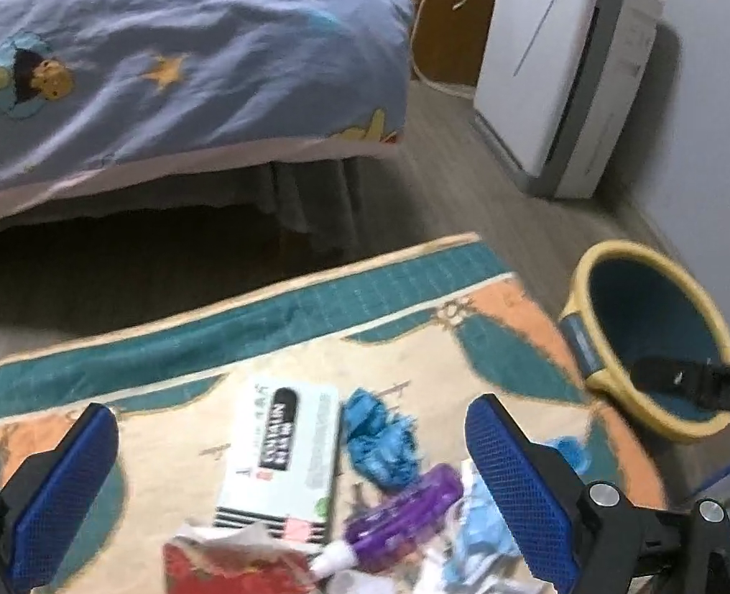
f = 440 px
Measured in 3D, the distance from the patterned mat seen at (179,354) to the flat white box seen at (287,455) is 12.4 cm.
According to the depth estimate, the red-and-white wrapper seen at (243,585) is 21.3 cm from the camera.
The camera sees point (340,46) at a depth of 40.3 cm.
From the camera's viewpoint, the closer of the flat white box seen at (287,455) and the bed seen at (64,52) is the flat white box.
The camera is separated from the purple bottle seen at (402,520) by 25.9 cm.
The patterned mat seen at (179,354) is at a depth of 33.1 cm.
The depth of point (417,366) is 36.8 cm.
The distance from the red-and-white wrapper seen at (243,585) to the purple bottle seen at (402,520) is 10.6 cm.
